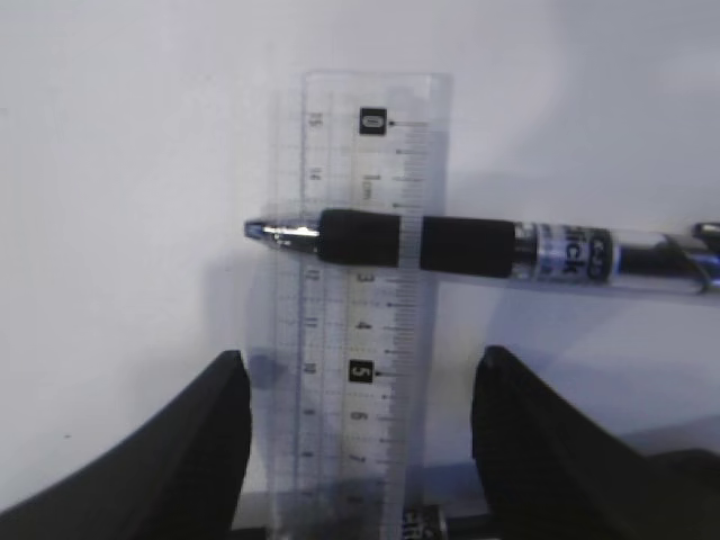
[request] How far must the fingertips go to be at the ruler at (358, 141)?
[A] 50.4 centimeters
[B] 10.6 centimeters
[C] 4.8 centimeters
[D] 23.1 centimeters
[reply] C
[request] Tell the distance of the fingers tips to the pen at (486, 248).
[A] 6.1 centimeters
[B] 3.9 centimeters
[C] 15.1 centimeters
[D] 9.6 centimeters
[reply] B
